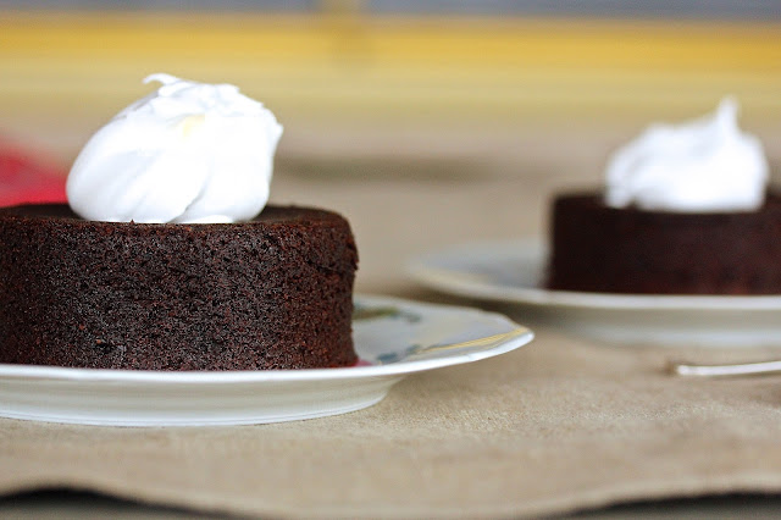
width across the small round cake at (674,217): 8.3 cm
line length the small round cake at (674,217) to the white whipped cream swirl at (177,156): 20.1 cm
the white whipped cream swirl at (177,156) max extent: 6.0 cm
